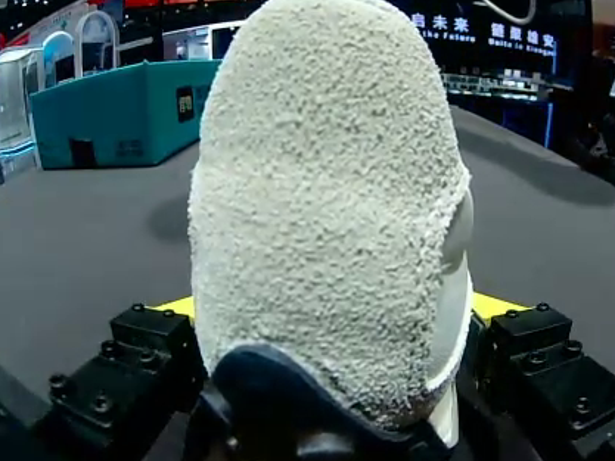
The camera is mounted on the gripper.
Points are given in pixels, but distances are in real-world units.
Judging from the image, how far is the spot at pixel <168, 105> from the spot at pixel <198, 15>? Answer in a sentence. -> The real-world distance between the spot at pixel <168, 105> and the spot at pixel <198, 15> is approximately 187.1 inches.
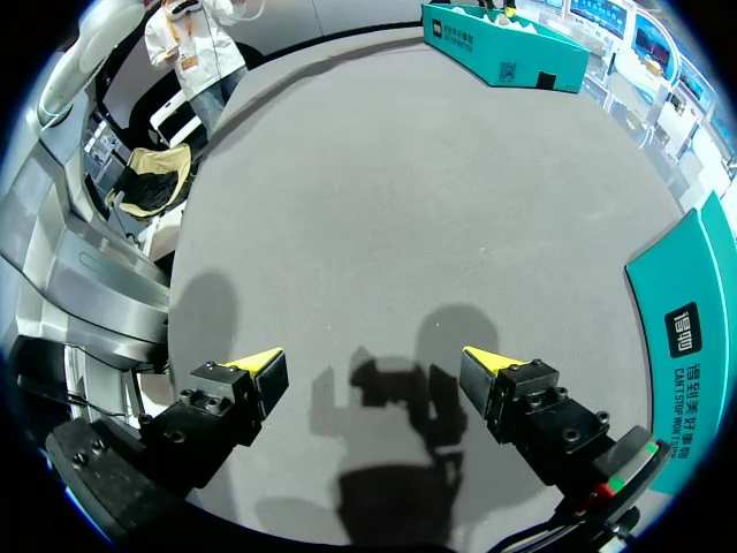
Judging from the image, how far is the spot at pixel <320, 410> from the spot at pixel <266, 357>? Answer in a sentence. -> The real-world distance between the spot at pixel <320, 410> and the spot at pixel <266, 357> is approximately 5.3 inches.
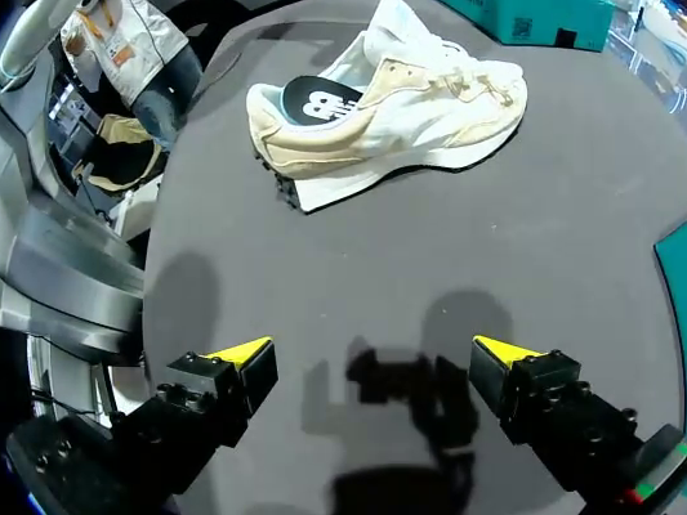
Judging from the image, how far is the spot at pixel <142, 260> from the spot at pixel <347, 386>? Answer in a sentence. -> The real-world distance between the spot at pixel <142, 260> and the spot at pixel <347, 386> is approximately 27.5 inches.
